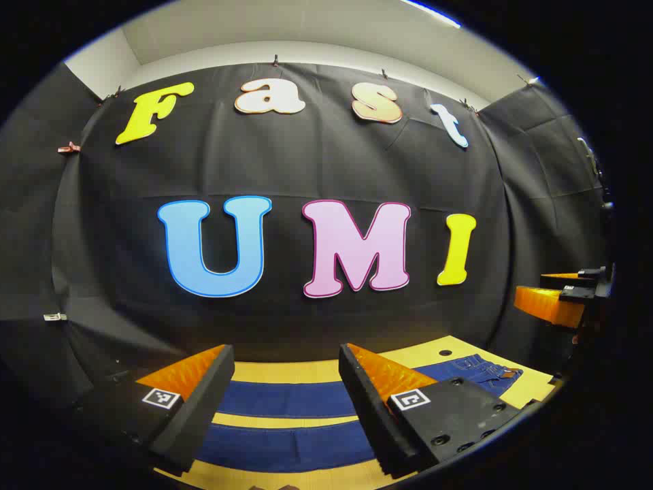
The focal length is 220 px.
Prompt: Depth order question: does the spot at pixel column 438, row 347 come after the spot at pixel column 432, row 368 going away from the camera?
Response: yes

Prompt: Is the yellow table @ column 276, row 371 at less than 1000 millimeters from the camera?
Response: yes

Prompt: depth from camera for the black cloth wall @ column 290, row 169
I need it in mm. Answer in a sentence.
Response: The black cloth wall @ column 290, row 169 sits about 583 millimeters away.

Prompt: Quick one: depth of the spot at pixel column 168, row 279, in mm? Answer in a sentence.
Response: I'd estimate 490 millimeters.

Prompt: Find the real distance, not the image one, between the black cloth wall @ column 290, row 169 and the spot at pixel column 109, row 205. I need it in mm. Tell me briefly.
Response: Just about 620 millimeters.

